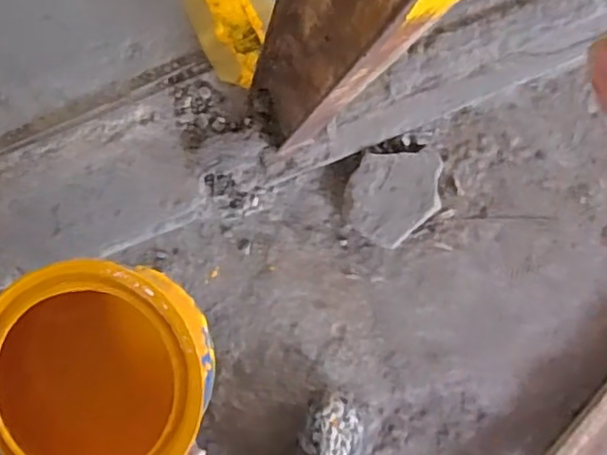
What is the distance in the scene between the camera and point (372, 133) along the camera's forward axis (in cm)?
116.7

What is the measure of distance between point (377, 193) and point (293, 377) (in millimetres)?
362

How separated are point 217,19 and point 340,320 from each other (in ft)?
1.913

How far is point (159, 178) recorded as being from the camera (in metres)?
1.118

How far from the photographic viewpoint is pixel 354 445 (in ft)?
3.759

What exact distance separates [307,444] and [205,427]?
19.8 cm

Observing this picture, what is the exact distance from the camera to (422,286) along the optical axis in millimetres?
1208

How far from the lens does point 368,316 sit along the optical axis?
1202mm

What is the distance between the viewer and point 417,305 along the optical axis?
1209mm

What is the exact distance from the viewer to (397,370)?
1219 millimetres

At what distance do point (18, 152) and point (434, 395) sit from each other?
86.4 cm

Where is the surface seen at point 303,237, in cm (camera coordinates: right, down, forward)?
(-1.0, 1.7, 118.5)

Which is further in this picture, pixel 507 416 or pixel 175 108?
pixel 507 416

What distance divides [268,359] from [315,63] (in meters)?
0.597

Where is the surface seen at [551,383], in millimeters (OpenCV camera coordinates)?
(402, 265, 1225)

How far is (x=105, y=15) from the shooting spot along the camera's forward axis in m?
1.123

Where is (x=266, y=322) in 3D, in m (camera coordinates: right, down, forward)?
(-0.075, 0.172, 1.178)

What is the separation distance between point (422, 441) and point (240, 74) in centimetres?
72.9

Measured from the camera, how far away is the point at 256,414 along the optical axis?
119.3 cm
